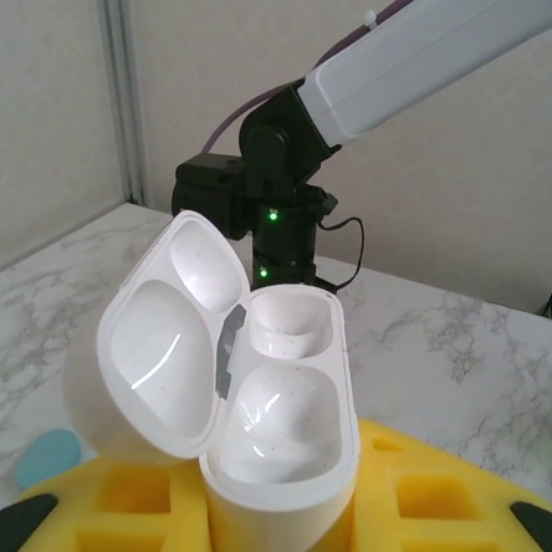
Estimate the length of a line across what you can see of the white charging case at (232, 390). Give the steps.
Physical span ≈ 4.3 cm
Edge pixels: (123, 284), (349, 503)
Span in the image = √((349 − 123)² + (503 − 284)²) = 315 px
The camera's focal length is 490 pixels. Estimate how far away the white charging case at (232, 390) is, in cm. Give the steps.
Distance from the camera = focal length × physical span ÷ span in the image = 490 × 4.3 ÷ 315 = 6.7 cm
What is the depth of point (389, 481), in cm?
6.8
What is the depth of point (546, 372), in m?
0.563
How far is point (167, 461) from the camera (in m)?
0.063
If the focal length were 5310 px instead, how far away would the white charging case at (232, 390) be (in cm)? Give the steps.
Distance from the camera = focal length × physical span ÷ span in the image = 5310 × 4.3 ÷ 315 = 72.5 cm
